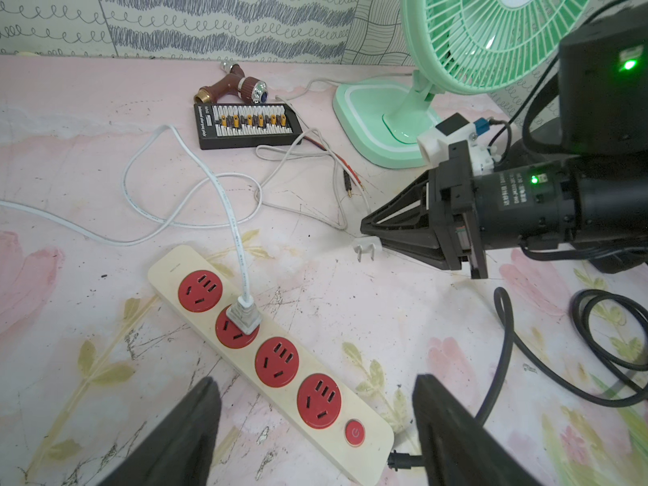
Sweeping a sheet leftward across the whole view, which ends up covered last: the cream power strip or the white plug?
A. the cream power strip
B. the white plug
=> B.
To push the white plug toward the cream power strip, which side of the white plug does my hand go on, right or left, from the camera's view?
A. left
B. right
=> A.
